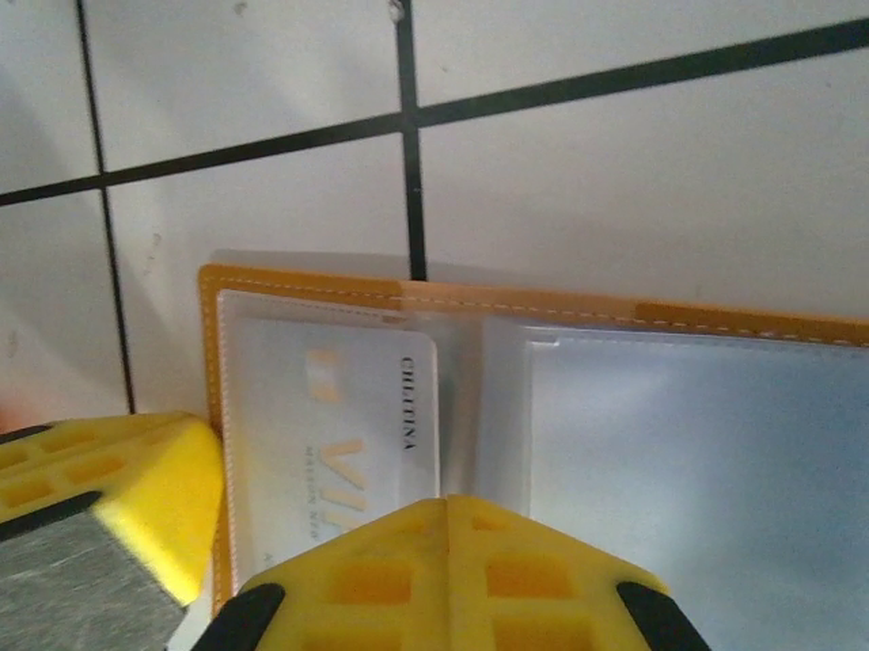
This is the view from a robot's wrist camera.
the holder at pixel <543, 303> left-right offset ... 0.018 m to the right
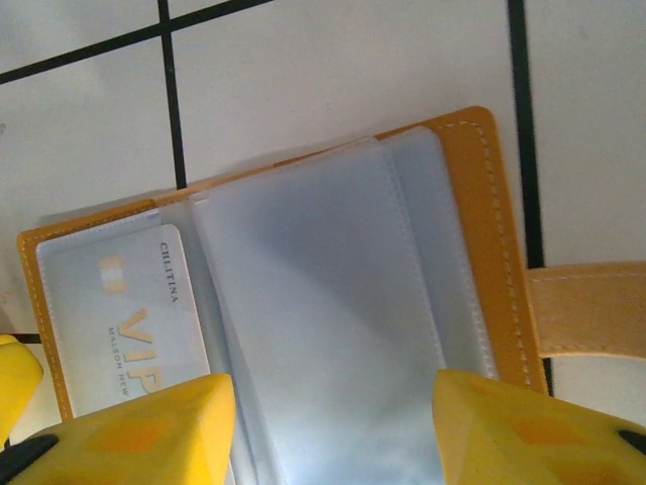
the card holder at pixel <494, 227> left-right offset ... 0.040 m to the right
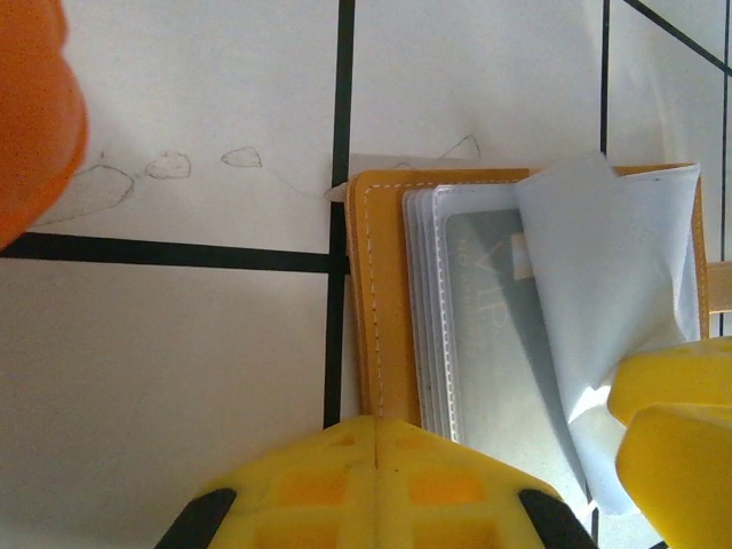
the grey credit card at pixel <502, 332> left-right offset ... 0.030 m to the right
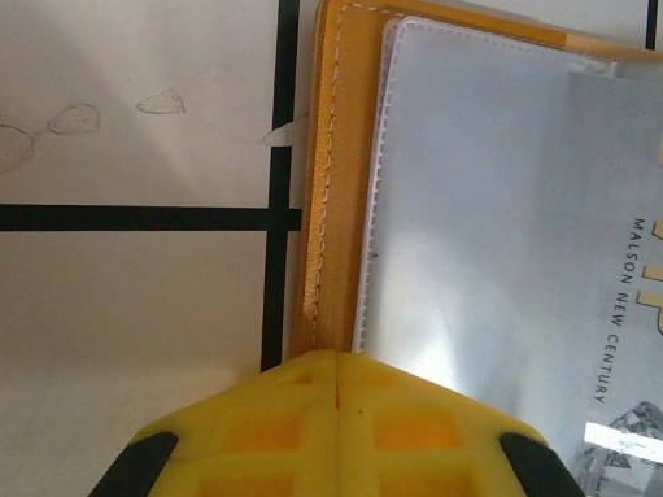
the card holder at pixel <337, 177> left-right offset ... 0.001 m to the right
